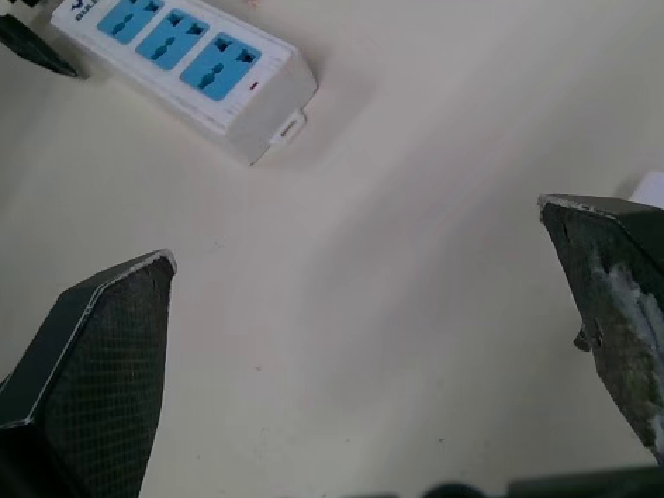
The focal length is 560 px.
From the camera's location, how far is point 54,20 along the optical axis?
307 mm

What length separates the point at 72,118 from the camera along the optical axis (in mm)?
312

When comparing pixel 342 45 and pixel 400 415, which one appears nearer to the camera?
pixel 400 415

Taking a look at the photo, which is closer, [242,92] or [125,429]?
[125,429]

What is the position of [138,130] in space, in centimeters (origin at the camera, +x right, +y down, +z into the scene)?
(-10.6, -6.5, 29.6)

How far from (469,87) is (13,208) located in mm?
252

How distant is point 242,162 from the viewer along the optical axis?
269mm

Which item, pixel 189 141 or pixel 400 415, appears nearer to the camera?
pixel 400 415

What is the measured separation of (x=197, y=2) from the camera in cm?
28.0

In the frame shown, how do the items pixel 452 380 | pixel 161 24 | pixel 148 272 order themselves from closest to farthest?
pixel 148 272
pixel 452 380
pixel 161 24

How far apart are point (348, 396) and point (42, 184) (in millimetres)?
207

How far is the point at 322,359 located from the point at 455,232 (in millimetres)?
75

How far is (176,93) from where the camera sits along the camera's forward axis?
0.257m

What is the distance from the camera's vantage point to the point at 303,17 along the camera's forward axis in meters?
0.305

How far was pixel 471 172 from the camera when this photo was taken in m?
0.244

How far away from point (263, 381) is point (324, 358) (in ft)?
0.085

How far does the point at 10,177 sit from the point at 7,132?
3.5 cm

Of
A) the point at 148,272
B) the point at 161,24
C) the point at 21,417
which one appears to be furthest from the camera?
the point at 161,24

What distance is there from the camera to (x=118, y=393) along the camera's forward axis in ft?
0.247

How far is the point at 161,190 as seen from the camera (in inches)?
10.81

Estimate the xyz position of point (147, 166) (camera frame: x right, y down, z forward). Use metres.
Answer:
(-0.097, -0.043, 0.284)

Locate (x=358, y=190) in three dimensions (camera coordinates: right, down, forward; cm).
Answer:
(1.2, -2.7, 25.3)

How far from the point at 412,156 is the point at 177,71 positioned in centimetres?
12.1
